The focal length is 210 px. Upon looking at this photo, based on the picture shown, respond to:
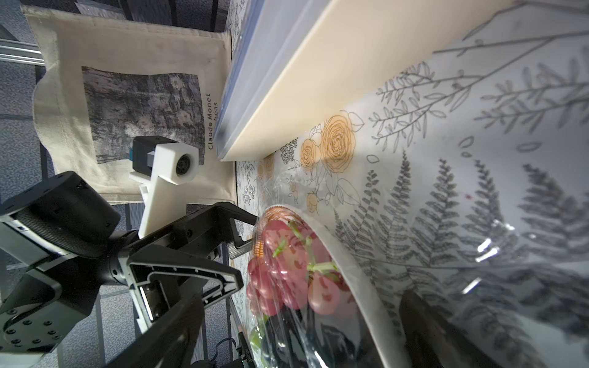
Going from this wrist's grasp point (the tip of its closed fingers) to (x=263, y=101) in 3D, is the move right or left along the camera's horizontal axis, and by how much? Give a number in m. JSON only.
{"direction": "left", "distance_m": 0.019}

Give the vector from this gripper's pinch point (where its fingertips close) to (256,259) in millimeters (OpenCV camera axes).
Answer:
(-31, 1, 59)

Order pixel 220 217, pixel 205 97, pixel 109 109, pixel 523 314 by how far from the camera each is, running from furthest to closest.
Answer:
pixel 205 97 > pixel 109 109 > pixel 220 217 > pixel 523 314

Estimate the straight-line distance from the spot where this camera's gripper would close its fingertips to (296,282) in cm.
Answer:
1.2

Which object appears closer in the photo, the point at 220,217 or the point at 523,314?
the point at 523,314

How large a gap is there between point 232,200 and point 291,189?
0.316 metres

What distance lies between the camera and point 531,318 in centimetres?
6.8

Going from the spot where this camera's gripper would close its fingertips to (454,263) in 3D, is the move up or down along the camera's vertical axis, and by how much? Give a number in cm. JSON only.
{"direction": "up", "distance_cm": 2.0}

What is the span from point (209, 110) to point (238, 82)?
32.7 cm

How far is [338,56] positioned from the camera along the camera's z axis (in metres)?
0.085

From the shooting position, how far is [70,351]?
539mm

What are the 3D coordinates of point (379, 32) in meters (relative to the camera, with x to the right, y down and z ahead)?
(0.030, -0.052, 0.074)

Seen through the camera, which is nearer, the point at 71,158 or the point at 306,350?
the point at 306,350

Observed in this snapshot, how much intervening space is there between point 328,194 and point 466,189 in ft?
0.302

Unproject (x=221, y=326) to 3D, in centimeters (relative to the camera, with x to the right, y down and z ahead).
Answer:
(-25.5, 44.3, 69.5)

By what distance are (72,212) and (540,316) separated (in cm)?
30.4

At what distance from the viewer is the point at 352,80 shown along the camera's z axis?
0.107m

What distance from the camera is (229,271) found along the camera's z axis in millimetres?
164

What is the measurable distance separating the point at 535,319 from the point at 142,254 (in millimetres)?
218

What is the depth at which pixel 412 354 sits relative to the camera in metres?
0.080

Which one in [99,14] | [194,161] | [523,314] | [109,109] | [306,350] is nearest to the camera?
[523,314]

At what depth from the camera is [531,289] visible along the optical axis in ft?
0.221

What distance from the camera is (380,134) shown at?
11.6 centimetres

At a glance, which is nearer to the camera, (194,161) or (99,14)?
(194,161)

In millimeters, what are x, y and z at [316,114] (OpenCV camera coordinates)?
(14, -48, 148)

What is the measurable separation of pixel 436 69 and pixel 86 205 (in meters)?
0.283

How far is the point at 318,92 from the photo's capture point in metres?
0.115
